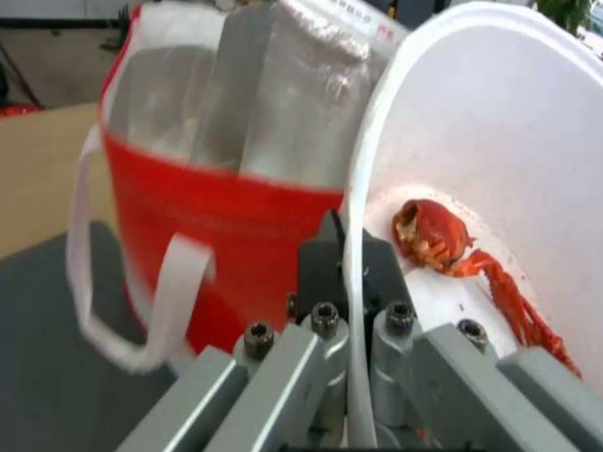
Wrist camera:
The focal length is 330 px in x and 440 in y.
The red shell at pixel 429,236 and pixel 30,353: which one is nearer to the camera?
It's the red shell at pixel 429,236.
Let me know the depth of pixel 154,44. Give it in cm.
The depth is 29.9 centimetres.
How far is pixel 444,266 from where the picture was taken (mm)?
The depth is 207 millimetres.
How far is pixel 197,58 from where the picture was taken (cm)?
Depth: 35.4 centimetres.
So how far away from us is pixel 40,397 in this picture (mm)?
Pixel 40,397 sits about 348 millimetres away.
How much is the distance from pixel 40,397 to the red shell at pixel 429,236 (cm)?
That's roughly 40.8 centimetres.
